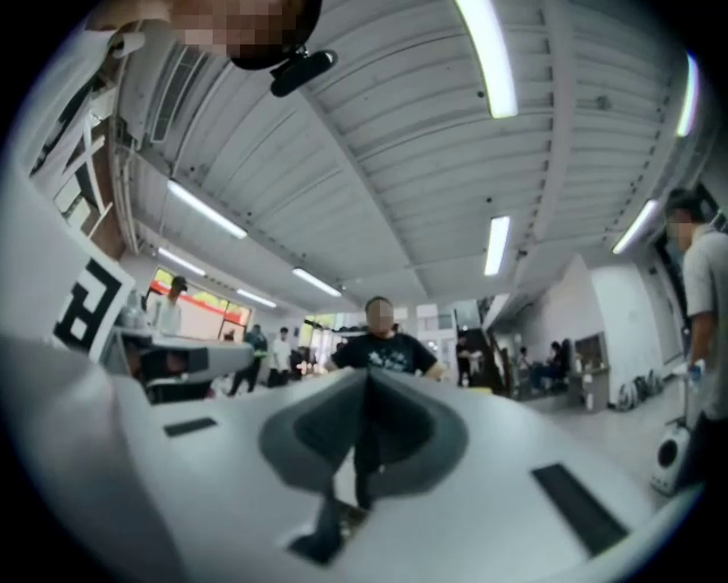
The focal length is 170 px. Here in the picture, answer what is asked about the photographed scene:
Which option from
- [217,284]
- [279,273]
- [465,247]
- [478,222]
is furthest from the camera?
[217,284]

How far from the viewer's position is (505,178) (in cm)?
136.8

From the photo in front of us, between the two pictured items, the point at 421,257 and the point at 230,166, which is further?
the point at 421,257

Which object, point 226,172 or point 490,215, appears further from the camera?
point 490,215

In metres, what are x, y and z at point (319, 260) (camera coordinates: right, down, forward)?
(-0.945, -0.480, 3.100)

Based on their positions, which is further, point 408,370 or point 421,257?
point 421,257

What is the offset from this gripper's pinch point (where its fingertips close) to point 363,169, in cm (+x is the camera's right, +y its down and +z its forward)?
(-5.5, -123.5, 142.6)

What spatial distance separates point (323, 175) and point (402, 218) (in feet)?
3.527

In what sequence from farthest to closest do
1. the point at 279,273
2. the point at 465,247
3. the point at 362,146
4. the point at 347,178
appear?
the point at 279,273
the point at 465,247
the point at 347,178
the point at 362,146

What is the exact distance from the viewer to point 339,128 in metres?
1.166

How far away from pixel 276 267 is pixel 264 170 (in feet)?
7.132

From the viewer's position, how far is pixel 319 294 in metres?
4.516

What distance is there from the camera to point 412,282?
12.001 feet

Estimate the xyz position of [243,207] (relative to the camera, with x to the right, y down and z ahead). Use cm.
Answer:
(-176.1, -109.4, 195.6)

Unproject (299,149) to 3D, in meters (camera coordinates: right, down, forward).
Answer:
(-0.679, -1.324, 1.333)

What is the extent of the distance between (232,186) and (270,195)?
0.528 metres

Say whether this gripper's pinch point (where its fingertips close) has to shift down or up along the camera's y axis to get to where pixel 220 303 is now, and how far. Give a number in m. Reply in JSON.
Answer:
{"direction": "down", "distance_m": 0.520}

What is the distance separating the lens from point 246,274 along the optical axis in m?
3.685

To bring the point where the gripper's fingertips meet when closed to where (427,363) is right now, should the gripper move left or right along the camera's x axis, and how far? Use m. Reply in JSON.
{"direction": "right", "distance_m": 0.349}

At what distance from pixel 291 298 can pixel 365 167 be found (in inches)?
168.67

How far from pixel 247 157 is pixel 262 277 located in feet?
9.804

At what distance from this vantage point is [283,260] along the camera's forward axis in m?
2.774

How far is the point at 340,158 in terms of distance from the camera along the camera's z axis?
126.8 centimetres

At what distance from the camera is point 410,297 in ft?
14.131

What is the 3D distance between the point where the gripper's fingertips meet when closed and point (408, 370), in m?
0.937

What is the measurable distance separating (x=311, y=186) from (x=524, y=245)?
3270 millimetres

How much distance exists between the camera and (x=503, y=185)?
1446 mm
